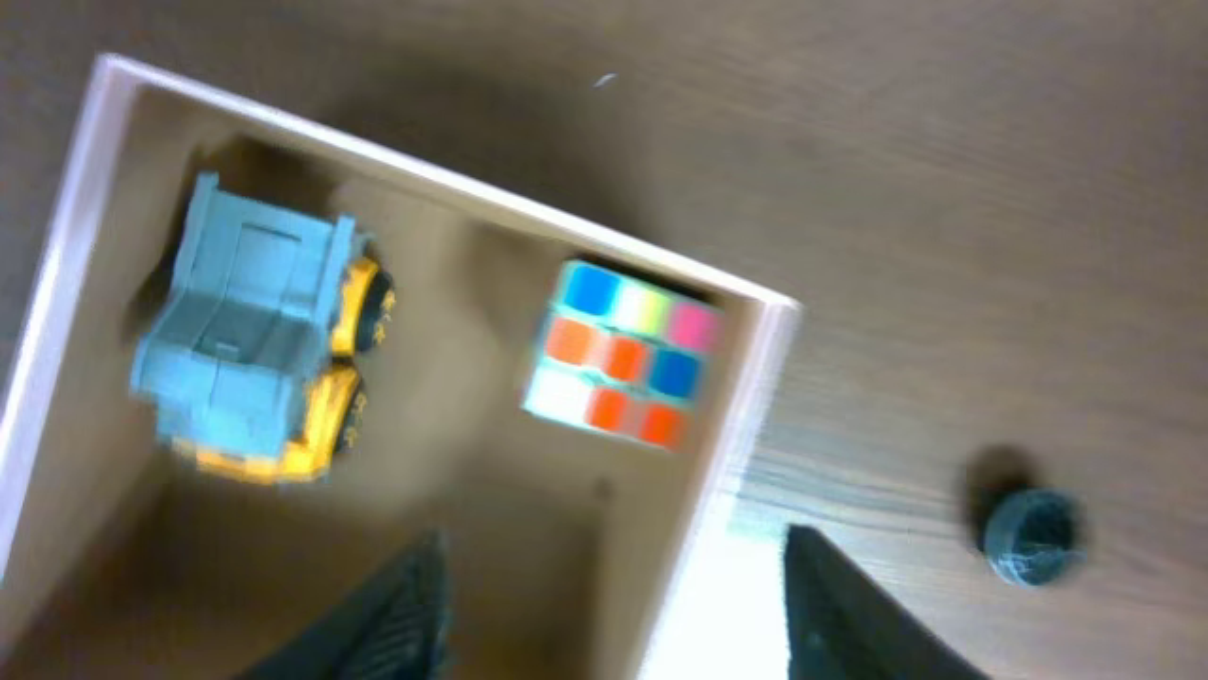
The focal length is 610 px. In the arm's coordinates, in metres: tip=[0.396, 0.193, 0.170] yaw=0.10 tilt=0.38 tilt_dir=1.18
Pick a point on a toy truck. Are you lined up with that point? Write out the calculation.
Toy truck: at (278, 305)
Where the gripper would land: (533, 403)
Gap right in the image ≈ -0.080 m
Gap up in the image ≈ 0.035 m
Image right, in the arm's axes = (cos(yaw), sin(yaw)) = (cos(0.10), sin(0.10)) = (0.995, 0.100)
Image up, in the arm's axes = (-sin(yaw), cos(yaw)) = (-0.100, 0.995)
Move = gap right * image right + gap up * image up = -0.080 * (0.995, 0.100) + 0.035 * (-0.100, 0.995) = (-0.083, 0.027) m
Target = tip + move = (0.396, 0.193) + (-0.083, 0.027) = (0.313, 0.220) m
Length of the move = sqrt((-0.083)^2 + 0.027^2) = 0.087 m
Lined up (within 0.02 m)? 0.087 >= 0.02, so no
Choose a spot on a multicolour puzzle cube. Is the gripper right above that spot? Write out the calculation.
Multicolour puzzle cube: at (627, 333)
Where the gripper would land: (533, 403)
Gap right in the image ≈ 0.034 m
Gap up in the image ≈ 0.025 m
Image right, in the arm's axes = (cos(yaw), sin(yaw)) = (cos(0.10), sin(0.10)) = (0.995, 0.100)
Image up, in the arm's axes = (-sin(yaw), cos(yaw)) = (-0.100, 0.995)
Move = gap right * image right + gap up * image up = 0.034 * (0.995, 0.100) + 0.025 * (-0.100, 0.995) = (0.031, 0.028) m
Target = tip + move = (0.396, 0.193) + (0.031, 0.028) = (0.427, 0.221) m
Length of the move = sqrt(0.031^2 + 0.028^2) = 0.042 m
Lined up (within 0.02 m)? 0.042 >= 0.02, so no
